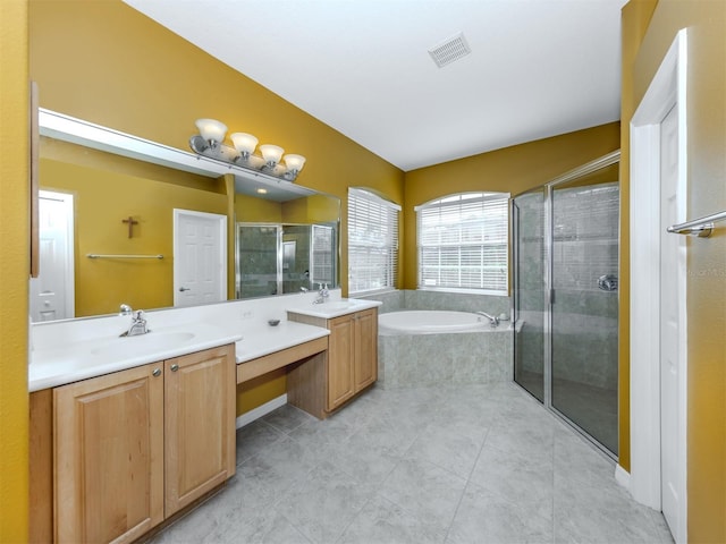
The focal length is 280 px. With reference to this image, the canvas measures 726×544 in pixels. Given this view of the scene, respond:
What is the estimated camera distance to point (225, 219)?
2008 mm

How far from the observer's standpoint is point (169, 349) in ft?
4.18

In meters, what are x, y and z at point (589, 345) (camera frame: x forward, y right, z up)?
(2.50, 2.01, -0.65)

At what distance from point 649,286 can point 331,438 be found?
2089 millimetres

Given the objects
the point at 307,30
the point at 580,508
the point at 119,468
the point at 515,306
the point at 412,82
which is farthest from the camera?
the point at 515,306

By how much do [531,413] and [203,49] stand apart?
12.0 feet

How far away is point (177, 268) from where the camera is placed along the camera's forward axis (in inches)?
69.6

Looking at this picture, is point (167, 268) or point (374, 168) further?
point (374, 168)

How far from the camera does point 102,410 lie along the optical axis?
3.53ft

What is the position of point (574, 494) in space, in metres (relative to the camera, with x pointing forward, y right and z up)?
(1.52, 1.14, -1.20)

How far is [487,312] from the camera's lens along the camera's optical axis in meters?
3.58

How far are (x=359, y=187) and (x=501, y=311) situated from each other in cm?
233

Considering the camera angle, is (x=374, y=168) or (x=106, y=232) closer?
(x=106, y=232)

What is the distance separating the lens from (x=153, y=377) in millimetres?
1208

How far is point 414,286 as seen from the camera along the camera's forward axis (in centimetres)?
422

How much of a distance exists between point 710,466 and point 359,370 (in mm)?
2010

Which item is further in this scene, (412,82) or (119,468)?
(412,82)

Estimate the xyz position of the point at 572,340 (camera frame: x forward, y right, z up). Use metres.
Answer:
(2.54, 1.89, -0.62)

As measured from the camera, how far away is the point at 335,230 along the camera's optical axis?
3.00 metres

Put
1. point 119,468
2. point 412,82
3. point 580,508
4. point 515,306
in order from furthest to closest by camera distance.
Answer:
point 515,306
point 412,82
point 580,508
point 119,468

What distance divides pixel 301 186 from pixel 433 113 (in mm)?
1468

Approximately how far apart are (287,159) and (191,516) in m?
2.38

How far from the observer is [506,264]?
3.55 m
